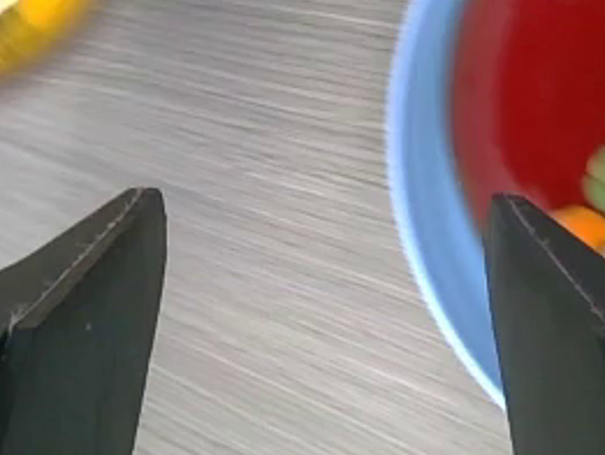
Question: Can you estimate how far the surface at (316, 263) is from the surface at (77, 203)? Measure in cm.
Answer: 12.9 cm.

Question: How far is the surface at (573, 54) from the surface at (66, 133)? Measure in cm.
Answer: 23.9 cm.

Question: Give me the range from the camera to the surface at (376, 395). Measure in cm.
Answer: 32.1 cm.

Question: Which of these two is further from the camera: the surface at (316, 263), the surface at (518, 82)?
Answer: The surface at (316, 263).

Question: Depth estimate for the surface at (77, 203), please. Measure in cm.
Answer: 40.5 cm.

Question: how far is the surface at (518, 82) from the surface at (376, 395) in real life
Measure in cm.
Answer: 12.1 cm.

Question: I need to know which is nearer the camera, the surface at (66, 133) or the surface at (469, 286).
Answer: The surface at (469, 286).

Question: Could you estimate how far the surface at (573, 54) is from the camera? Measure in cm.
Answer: 25.4 cm.

